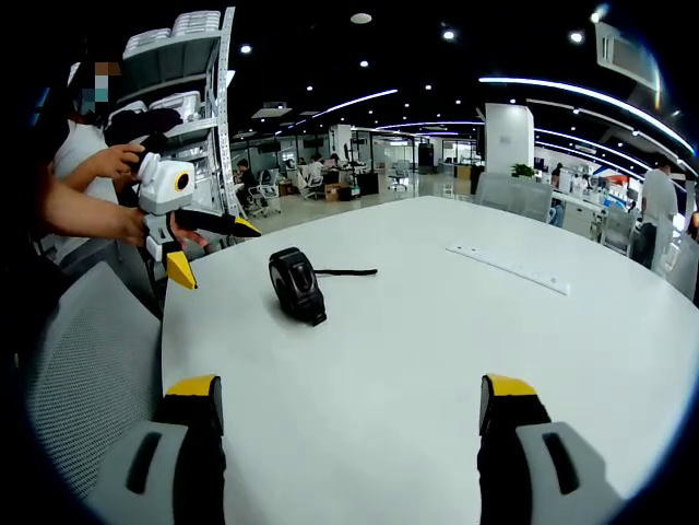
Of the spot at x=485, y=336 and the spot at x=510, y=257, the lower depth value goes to the spot at x=485, y=336.
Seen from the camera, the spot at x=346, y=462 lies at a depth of 138 millimetres.
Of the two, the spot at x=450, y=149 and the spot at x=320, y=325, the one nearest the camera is the spot at x=320, y=325.
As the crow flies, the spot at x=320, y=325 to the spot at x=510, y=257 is 434 millimetres.
